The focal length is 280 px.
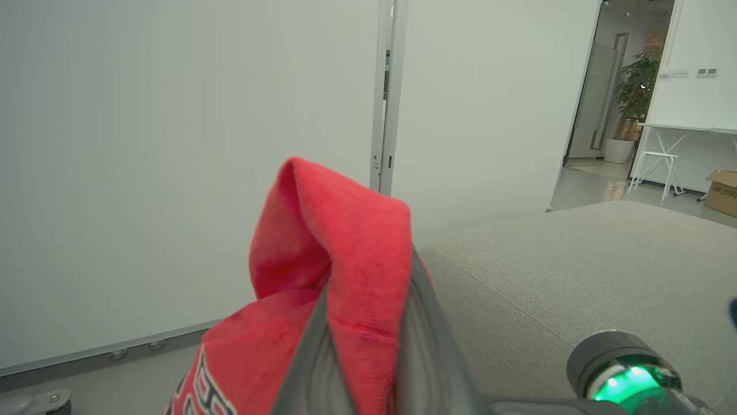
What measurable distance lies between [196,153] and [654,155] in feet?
14.735

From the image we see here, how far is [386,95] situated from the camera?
802mm

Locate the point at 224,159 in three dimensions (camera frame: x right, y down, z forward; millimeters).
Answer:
(-329, -88, 638)

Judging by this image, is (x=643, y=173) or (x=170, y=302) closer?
(x=170, y=302)

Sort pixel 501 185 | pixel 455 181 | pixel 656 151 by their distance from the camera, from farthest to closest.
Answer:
pixel 656 151, pixel 501 185, pixel 455 181

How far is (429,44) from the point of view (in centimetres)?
81.0

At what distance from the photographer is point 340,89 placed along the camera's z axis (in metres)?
0.724

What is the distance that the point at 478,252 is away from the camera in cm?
61.0

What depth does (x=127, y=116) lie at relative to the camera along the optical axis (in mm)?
530

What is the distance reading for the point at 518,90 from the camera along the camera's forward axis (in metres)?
1.042

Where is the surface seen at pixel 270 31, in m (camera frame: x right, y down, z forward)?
(-0.215, -0.365, 0.608)

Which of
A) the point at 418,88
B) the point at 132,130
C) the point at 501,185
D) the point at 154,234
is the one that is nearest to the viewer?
the point at 132,130

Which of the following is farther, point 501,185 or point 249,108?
point 501,185

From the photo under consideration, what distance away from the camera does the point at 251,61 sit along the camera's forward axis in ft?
1.997

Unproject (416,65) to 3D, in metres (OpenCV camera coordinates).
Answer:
(0.135, -0.383, 0.809)

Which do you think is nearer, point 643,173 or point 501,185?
point 501,185

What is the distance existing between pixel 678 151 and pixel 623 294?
4053 millimetres

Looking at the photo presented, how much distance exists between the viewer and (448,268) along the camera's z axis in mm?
602

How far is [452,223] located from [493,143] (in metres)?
0.338

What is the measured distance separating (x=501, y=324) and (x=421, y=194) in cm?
53.6

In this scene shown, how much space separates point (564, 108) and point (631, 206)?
506mm

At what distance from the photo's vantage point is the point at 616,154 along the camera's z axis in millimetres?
4188

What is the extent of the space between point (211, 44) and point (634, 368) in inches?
28.93
